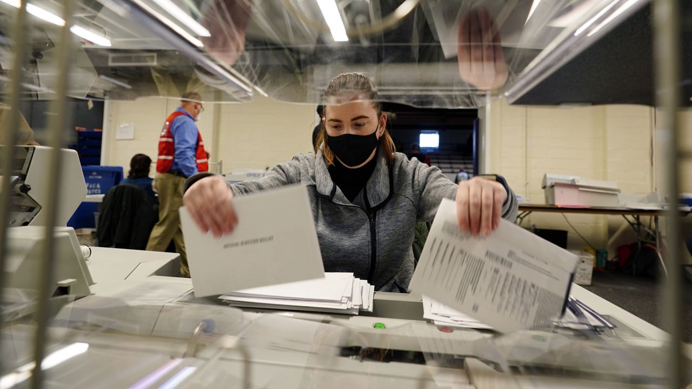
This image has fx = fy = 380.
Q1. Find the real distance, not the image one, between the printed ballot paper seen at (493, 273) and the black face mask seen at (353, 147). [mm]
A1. About 546 millimeters, straight-line.

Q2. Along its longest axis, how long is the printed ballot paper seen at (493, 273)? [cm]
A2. I'd guess 24.7 centimeters.

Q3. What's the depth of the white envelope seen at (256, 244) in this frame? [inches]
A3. Estimated at 24.6 inches.

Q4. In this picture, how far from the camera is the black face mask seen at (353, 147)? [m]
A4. About 1.044 meters from the camera.

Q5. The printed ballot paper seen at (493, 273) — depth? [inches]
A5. I'd estimate 24.2 inches.

